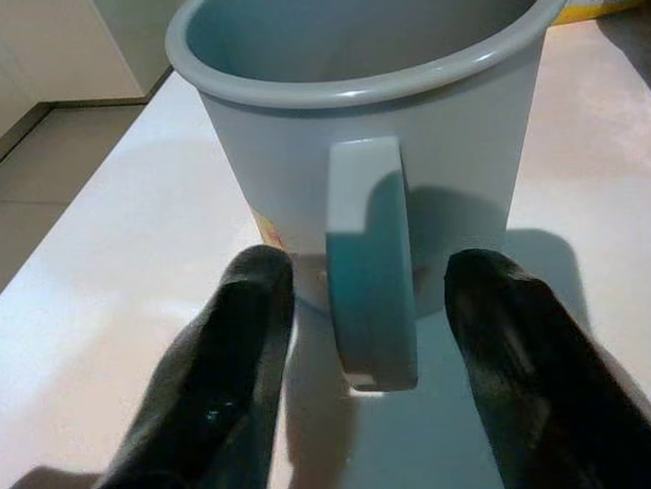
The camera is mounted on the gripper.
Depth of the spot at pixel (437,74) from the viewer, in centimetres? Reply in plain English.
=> About 7.1 centimetres from the camera.
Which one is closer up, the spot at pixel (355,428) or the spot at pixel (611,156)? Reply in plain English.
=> Should be the spot at pixel (355,428).
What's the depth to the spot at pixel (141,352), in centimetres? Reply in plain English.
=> 14.0 centimetres from the camera.
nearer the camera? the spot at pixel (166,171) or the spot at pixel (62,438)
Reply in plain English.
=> Closer: the spot at pixel (62,438)
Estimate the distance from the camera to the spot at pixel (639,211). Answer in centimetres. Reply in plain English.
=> 13.5 centimetres from the camera.
